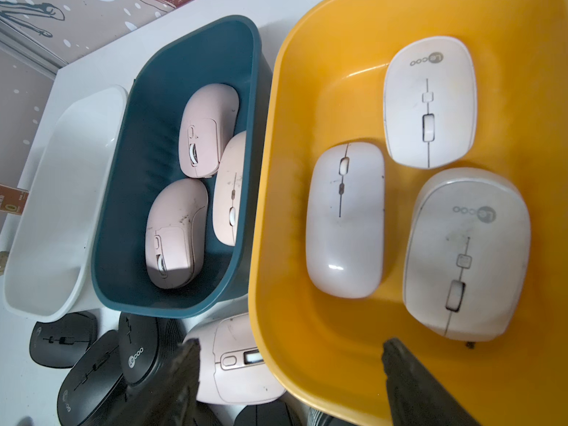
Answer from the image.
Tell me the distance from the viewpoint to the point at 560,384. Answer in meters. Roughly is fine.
0.10 m.
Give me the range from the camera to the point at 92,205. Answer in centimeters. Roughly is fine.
37 cm.
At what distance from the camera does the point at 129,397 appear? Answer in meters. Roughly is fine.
0.24 m.
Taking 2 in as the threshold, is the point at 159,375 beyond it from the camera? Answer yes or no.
Yes.
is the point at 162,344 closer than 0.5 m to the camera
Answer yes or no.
Yes.
